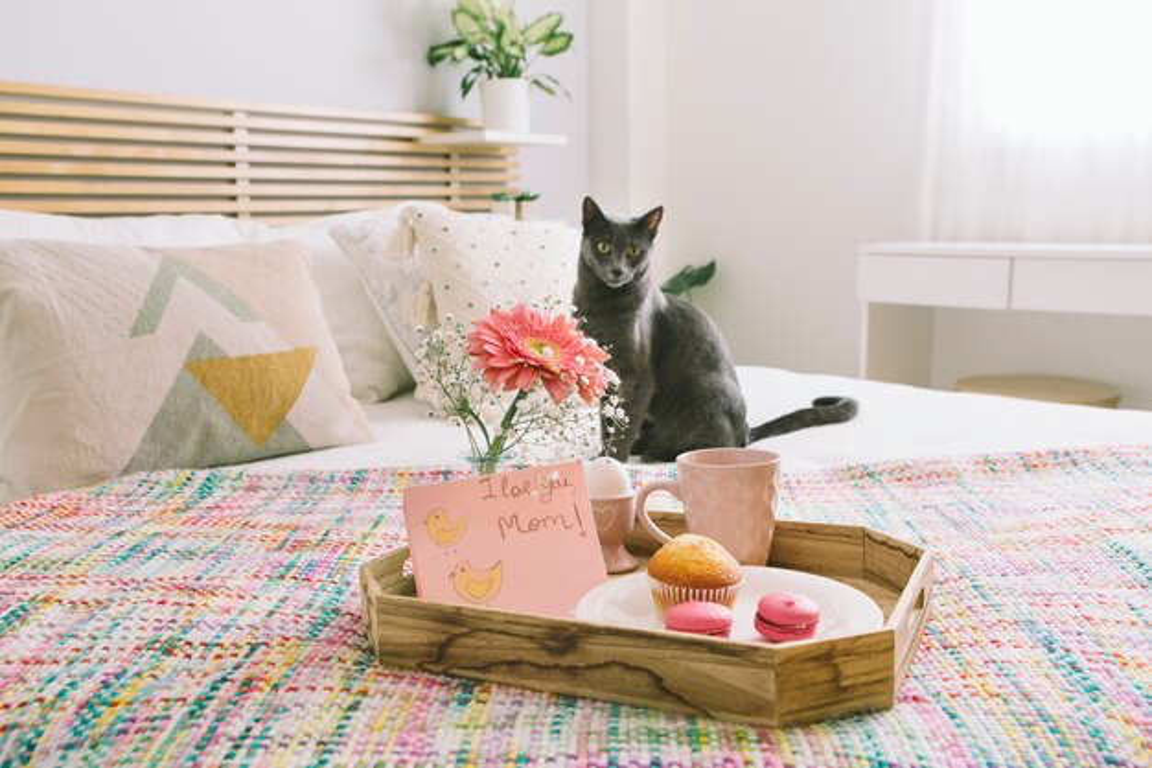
Query: Work out how far the wooden tray is from the camera's viewpoint. A rough figure will do.
Result: 1.1 m.
Query: Measure the pink mug for me, longest side. A rough figure will do.
Result: 0.1 m.
Query: Actual length of the wooden tray, please. A rough figure will do.
Result: 0.4 m.
Query: Tell me if the greeting card at pixel column 506, row 540 is wider than 0.26 m. Reply YES or NO.
Result: NO.
